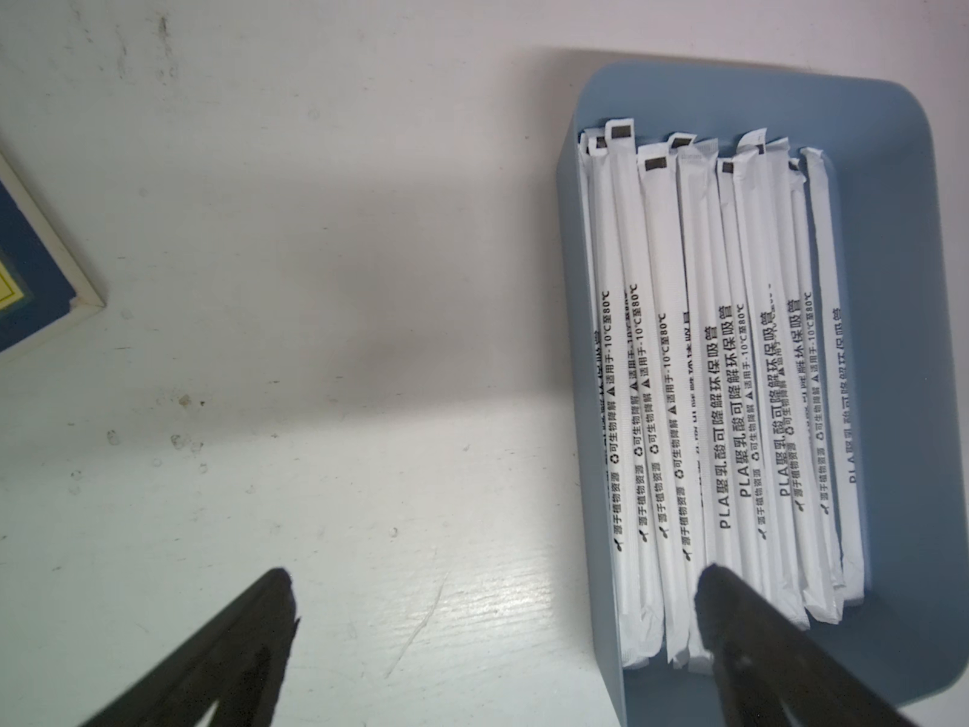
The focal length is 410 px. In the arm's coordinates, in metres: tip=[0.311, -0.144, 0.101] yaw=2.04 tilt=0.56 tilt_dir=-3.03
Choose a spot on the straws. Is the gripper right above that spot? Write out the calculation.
Straws: at (717, 377)
Going straight down, the gripper lands at: (462, 488)
Error right in the image ≈ 0.129 m
Error up in the image ≈ 0.048 m
Image right, in the arm's axes = (cos(yaw), sin(yaw)) = (cos(2.04), sin(2.04)) = (-0.452, 0.892)
Image up, in the arm's axes = (-sin(yaw), cos(yaw)) = (-0.892, -0.452)
Move = error right * image right + error up * image up = 0.129 * (-0.452, 0.892) + 0.048 * (-0.892, -0.452) = (-0.101, 0.093) m
Target = tip + move = (0.311, -0.144) + (-0.101, 0.093) = (0.210, -0.051) m
Length of the move = sqrt((-0.101)^2 + 0.093^2) = 0.137 m
Lined up (within 0.02 m)? 0.137 >= 0.02, so no
